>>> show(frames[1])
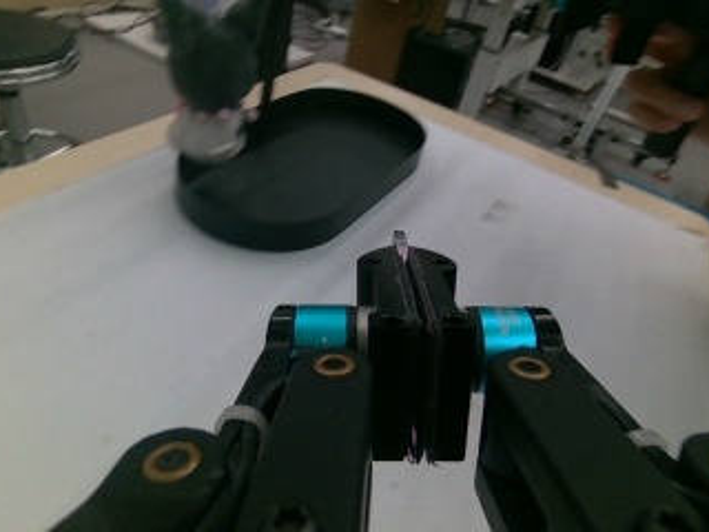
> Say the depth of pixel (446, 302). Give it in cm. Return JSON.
{"value_cm": 9}
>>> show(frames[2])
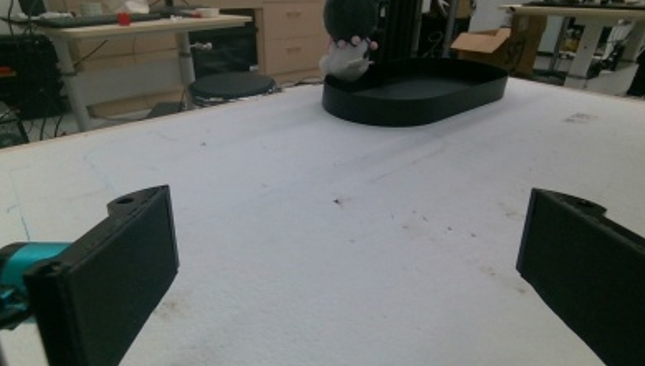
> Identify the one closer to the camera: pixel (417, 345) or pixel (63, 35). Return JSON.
{"value": "pixel (417, 345)"}
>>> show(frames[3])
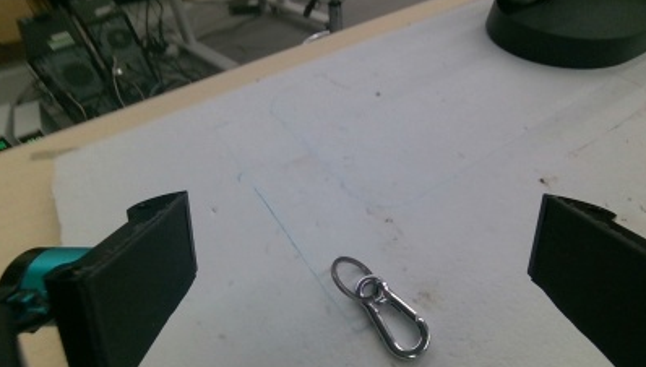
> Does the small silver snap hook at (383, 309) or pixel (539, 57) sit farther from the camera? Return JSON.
{"value": "pixel (539, 57)"}
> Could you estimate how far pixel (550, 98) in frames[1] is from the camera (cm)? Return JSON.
{"value_cm": 267}
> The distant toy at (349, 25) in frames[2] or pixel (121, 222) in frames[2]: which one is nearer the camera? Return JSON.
{"value": "pixel (121, 222) in frames[2]"}
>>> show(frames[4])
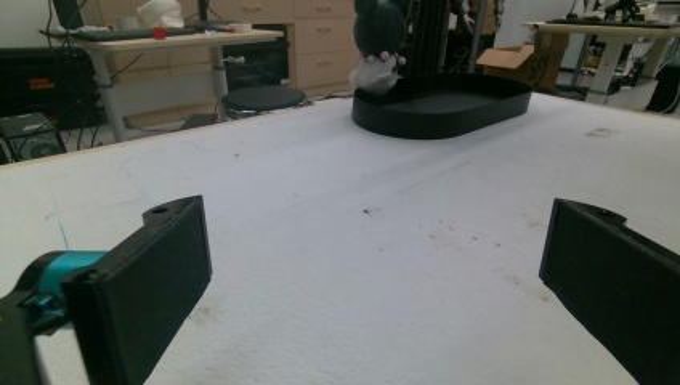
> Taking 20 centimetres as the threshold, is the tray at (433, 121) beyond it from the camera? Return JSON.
{"value": true}
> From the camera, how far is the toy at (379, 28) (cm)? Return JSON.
{"value_cm": 39}
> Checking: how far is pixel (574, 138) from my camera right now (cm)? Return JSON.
{"value_cm": 40}
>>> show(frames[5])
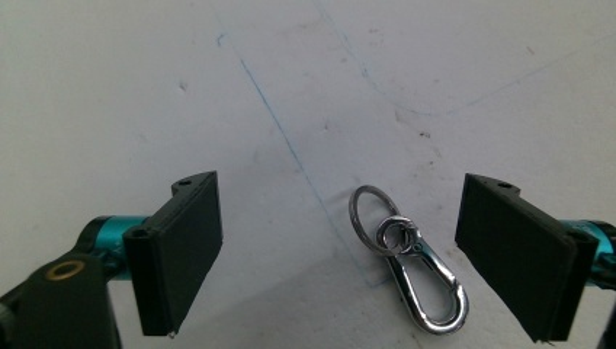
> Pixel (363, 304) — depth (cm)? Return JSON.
{"value_cm": 13}
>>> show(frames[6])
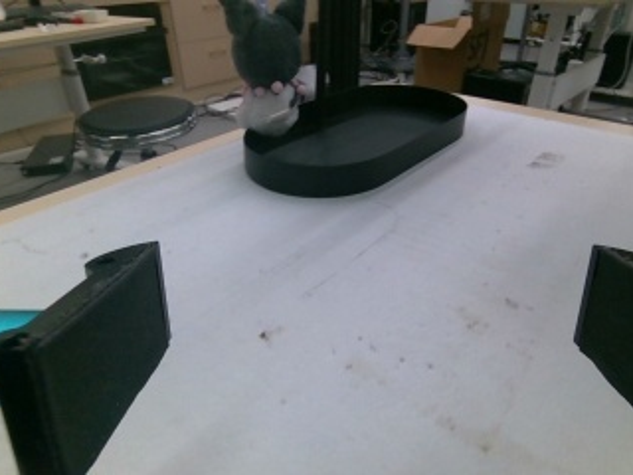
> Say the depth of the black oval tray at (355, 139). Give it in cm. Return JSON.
{"value_cm": 48}
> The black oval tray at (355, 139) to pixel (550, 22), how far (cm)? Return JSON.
{"value_cm": 179}
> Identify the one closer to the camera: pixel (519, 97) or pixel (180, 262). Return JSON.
{"value": "pixel (180, 262)"}
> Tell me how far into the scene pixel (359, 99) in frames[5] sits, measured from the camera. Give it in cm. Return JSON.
{"value_cm": 16}
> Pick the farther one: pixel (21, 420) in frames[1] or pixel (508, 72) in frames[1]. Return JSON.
{"value": "pixel (508, 72) in frames[1]"}
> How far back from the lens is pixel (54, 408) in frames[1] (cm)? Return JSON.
{"value_cm": 24}
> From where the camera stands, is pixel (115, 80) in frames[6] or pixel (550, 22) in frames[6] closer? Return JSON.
{"value": "pixel (550, 22) in frames[6]"}
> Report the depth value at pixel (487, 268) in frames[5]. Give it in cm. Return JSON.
{"value_cm": 9}
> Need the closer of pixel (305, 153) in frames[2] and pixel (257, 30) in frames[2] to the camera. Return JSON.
{"value": "pixel (305, 153) in frames[2]"}
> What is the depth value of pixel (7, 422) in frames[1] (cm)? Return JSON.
{"value_cm": 23}
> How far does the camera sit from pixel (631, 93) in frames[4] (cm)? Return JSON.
{"value_cm": 201}
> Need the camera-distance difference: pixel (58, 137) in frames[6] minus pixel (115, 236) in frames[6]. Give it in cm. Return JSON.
{"value_cm": 181}
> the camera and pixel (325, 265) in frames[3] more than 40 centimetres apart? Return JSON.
{"value": false}
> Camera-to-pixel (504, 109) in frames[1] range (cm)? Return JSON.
{"value_cm": 257}
